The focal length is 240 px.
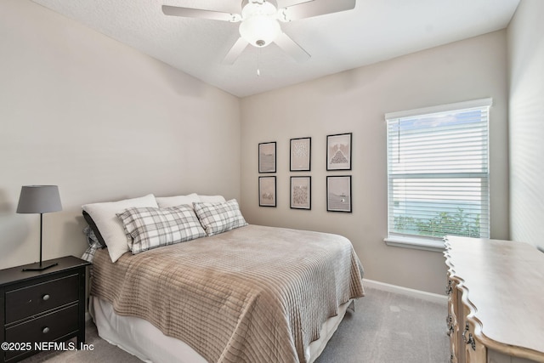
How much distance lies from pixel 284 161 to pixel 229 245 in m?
1.83

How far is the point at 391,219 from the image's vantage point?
2914mm

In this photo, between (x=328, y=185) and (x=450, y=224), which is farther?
(x=328, y=185)

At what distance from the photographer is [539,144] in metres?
1.61

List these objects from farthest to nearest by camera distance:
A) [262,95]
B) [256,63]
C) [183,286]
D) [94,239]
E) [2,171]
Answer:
[262,95] > [256,63] > [94,239] > [2,171] > [183,286]

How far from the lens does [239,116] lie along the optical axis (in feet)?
13.7

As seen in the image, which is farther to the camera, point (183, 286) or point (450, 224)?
point (450, 224)

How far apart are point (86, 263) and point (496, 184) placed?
375cm

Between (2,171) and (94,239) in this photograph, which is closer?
(2,171)

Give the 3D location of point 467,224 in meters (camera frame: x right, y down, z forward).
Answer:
(1.99, 0.44, 2.50)

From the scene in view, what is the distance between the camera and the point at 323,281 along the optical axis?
1758 millimetres

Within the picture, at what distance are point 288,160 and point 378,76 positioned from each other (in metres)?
1.57

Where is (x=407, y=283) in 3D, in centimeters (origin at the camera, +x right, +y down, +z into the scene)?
(154, 116, 278)

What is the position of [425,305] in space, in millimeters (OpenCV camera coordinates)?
(1596, 1291, 2541)

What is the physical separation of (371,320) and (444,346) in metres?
0.56

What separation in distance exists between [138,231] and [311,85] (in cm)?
281

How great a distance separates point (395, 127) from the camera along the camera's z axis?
2.87 metres

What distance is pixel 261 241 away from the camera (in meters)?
2.29

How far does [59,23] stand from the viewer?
2.15 meters

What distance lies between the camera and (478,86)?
7.95ft

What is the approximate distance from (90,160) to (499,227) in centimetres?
398

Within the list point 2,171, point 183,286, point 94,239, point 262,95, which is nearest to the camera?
point 183,286

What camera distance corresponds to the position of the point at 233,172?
4.04 metres
